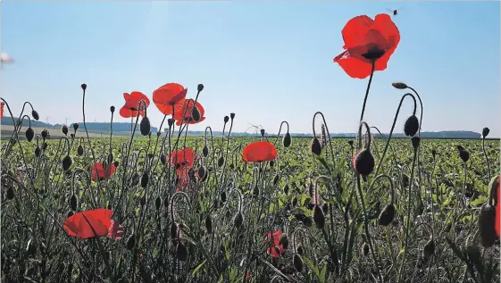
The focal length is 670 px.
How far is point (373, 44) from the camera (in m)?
0.609
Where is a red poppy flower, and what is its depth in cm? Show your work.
Position in the image: (367, 45)
Edges: (346, 71), (390, 17)
Size in the image = sqrt((390 - 346)^2 + (71 - 17)^2) = 70 px
True size: about 6.5 cm
Depth = focal length * true size / size in the image = 670 * 6.5 / 70 = 62.2 cm
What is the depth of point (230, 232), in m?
0.797
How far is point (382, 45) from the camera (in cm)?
61.0
